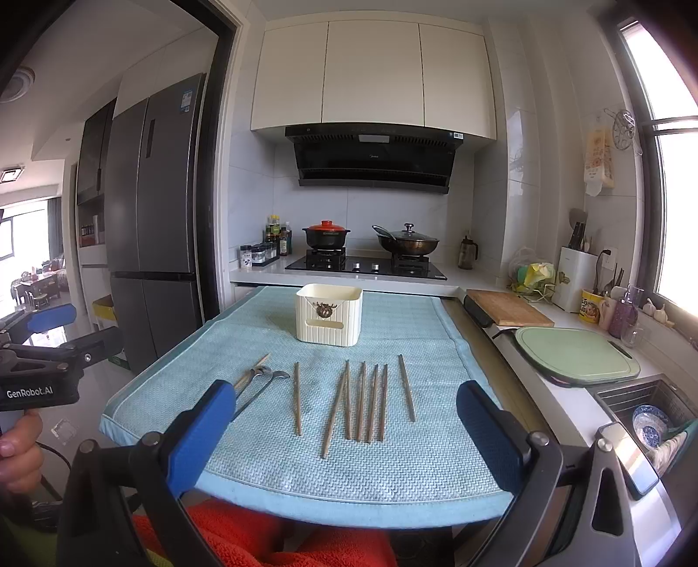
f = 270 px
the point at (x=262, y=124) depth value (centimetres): 112.6
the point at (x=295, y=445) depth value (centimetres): 36.2
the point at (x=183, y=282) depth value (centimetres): 116.9
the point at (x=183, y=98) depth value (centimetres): 87.0
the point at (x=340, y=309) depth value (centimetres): 65.3
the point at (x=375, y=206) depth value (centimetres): 156.8
